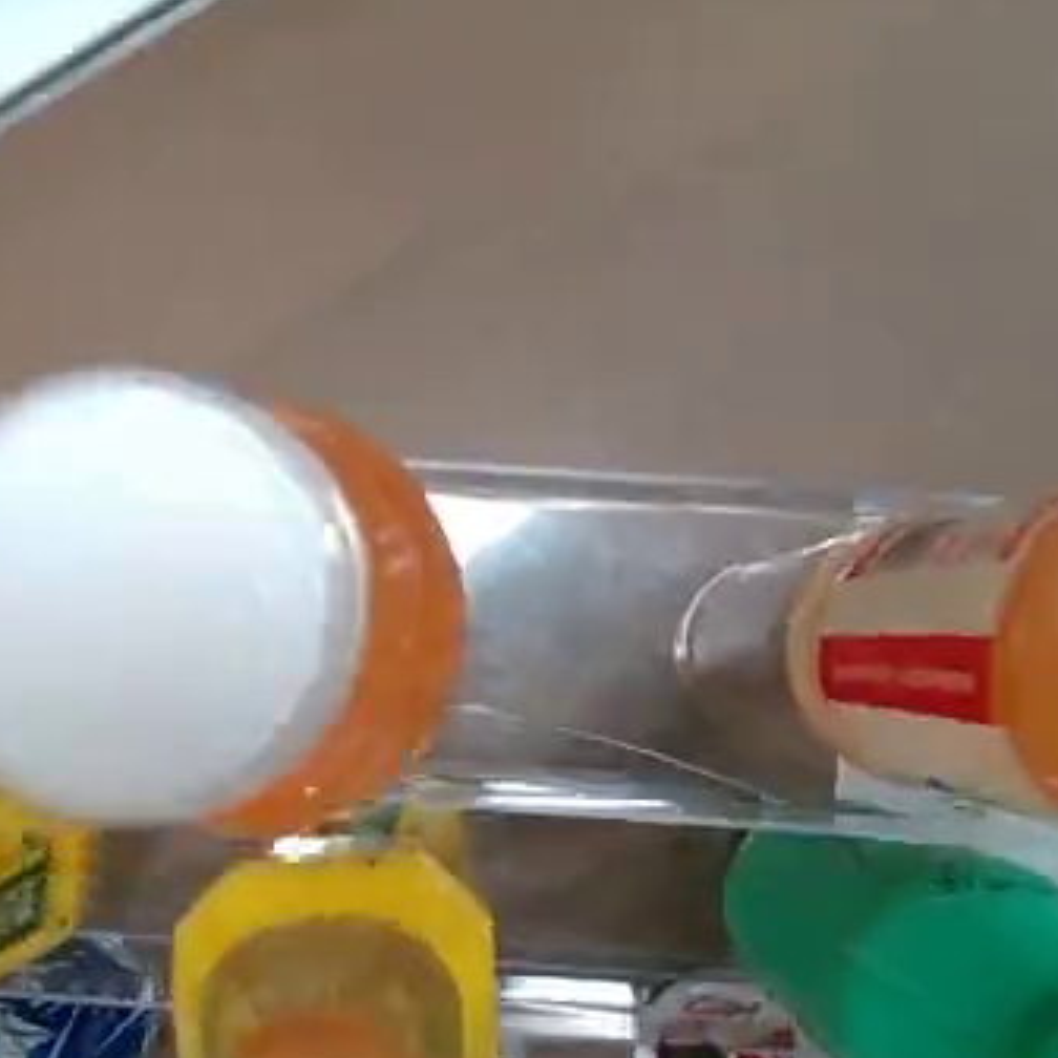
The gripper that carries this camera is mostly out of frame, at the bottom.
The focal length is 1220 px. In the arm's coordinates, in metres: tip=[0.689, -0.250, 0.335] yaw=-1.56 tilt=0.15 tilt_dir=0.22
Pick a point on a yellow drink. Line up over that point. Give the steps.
Yellow drink: pixel (322, 1046)
Spot straight below the gripper: (333, 980)
Offset right in the image ≈ 0.000 m
Offset up in the image ≈ -0.005 m
Image right, in the arm's axes = (cos(yaw), sin(yaw)) = (cos(-1.56), sin(-1.56)) = (0.011, -1.000)
Image up, in the arm's axes = (-sin(yaw), cos(yaw)) = (1.000, 0.011)
Move = offset right · image right + offset up · image up = 0.000 · (0.011, -1.000) + (-0.005) · (1.000, 0.011) = (-0.005, 0.000) m
New position = tip + move = (0.689, -0.250) + (-0.005, 0.000) = (0.684, -0.250) m
Length of the move = √((-0.005)² + 0.000²) = 0.005 m
Lined up before moving (within 0.02 m)? 0.005 < 0.02, so yes
